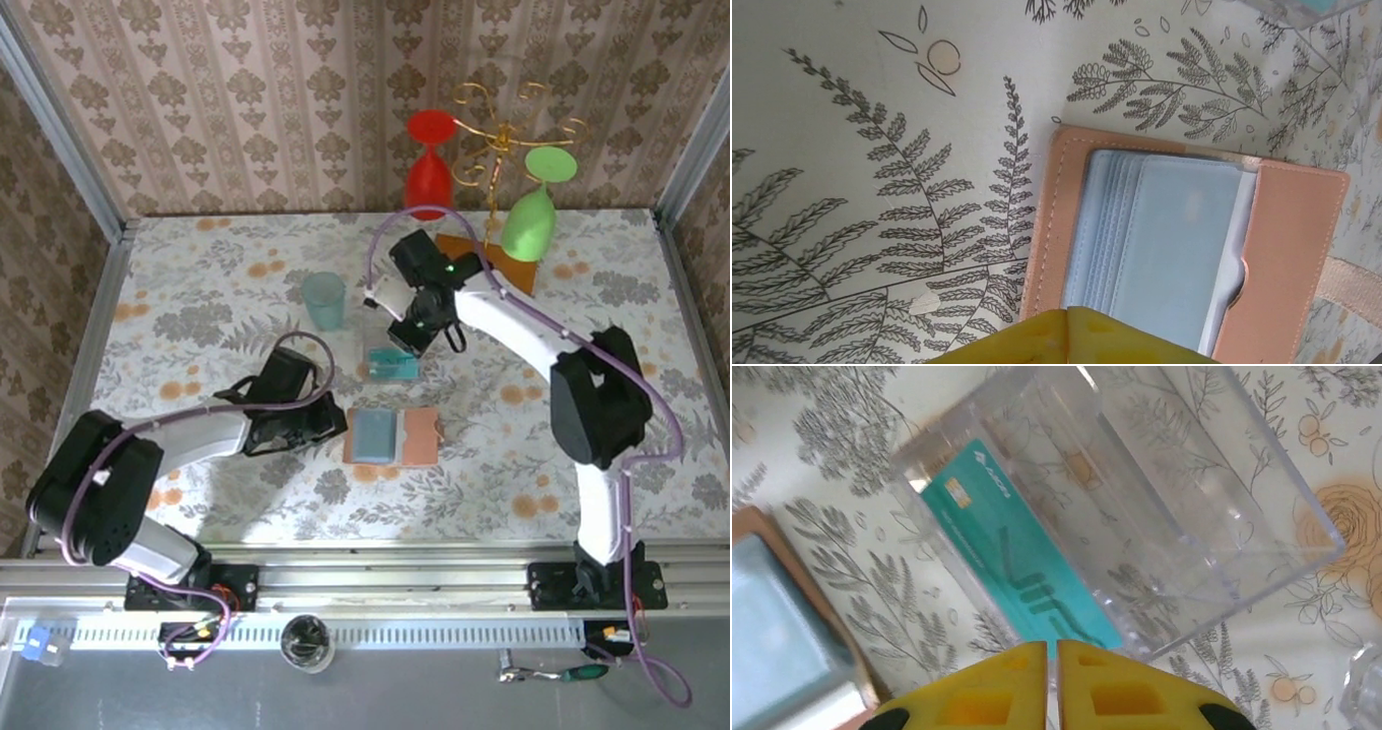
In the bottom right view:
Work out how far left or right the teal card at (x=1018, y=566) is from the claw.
1.1 cm left.
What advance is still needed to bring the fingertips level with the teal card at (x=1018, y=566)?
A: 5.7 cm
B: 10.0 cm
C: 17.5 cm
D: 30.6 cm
A
